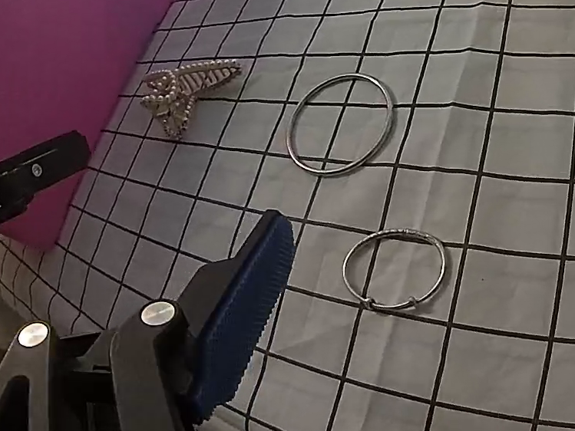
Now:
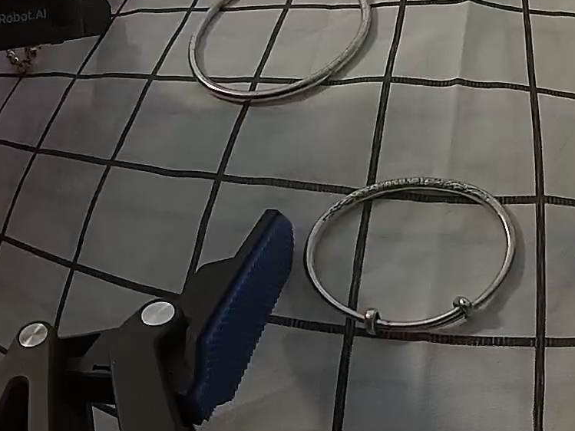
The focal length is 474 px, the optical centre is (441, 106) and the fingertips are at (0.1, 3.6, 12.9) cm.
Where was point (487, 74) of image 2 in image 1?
[455, 163]
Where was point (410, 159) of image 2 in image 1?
[403, 216]
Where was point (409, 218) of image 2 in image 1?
[398, 249]
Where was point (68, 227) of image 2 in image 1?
[220, 246]
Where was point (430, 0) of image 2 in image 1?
[429, 103]
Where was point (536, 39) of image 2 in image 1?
[492, 135]
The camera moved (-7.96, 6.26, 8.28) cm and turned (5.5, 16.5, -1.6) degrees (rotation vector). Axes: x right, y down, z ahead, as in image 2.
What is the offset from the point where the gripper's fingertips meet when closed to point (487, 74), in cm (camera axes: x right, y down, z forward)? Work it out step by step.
Match in image 1: (455, 163)
Lens distortion: small
Without the rotation = (455, 163) rotated by (-5.5, -16.5, 1.6) degrees = (312, 211)
Parallax in x = 312 - 487 = -175 px
Pixels from centre = 312 - 441 = -129 px
Depth = (focal length · move right - pixels from centre · move ahead) / parallax = (474 · (-7.96) - (-129) · 8.28) / (-175) = (-3773.04 - (-1068.12)) / (-175) = -2704.92 / (-175) = 15.5 cm
Right of the camera = (x - centre x) · depth / focal length = (487 - 441) · 15.5 / 474 = 1.5 cm
Down from the camera = (y - centre y) · depth / focal length = (74 - 106) · 15.5 / 474 = -1.0 cm
From the fingertips = (right, down, depth) - fingertips = (1.5, -1.0, 15.5) - (0.1, 3.6, 12.9) = (1.4, -4.6, 2.6) cm
Is that point where the fingertips would close? no
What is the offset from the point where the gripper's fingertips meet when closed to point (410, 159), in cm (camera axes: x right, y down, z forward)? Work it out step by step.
Match in image 1: (403, 216)
Lens distortion: small
Without the rotation = (403, 216) rotated by (-5.5, -16.5, 1.6) degrees = (251, 272)
Parallax in x = 251 - 410 = -159 px
Pixels from centre = 251 - 441 = -190 px
Depth = (focal length · move right - pixels from centre · move ahead) / parallax = (474 · (-7.96) - (-190) · 8.28) / (-159) = (-3773.04 - (-1573.2)) / (-159) = -2199.84 / (-159) = 13.8 cm
Right of the camera = (x - centre x) · depth / focal length = (410 - 441) · 13.8 / 474 = -0.9 cm
Down from the camera = (y - centre y) · depth / focal length = (159 - 106) · 13.8 / 474 = 1.5 cm
From the fingertips = (right, down, depth) - fingertips = (-0.9, 1.5, 13.8) - (0.1, 3.6, 12.9) = (-1.0, -2.1, 0.9) cm
Is that point where the fingertips would close? maybe
